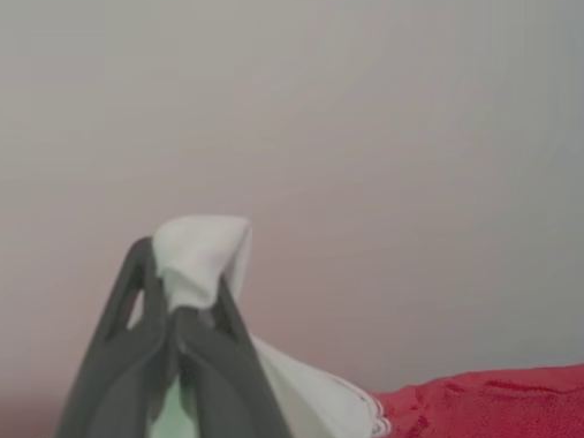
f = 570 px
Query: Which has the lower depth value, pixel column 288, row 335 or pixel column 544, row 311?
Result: pixel column 288, row 335
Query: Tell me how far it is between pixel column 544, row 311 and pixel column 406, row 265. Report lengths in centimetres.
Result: 11.2 centimeters
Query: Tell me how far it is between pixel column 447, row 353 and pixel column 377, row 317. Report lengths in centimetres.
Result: 7.0 centimeters
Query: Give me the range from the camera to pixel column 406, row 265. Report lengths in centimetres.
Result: 37.7 centimeters
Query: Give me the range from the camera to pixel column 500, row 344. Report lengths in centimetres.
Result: 43.1 centimeters
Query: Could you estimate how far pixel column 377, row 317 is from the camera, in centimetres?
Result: 37.9 centimeters
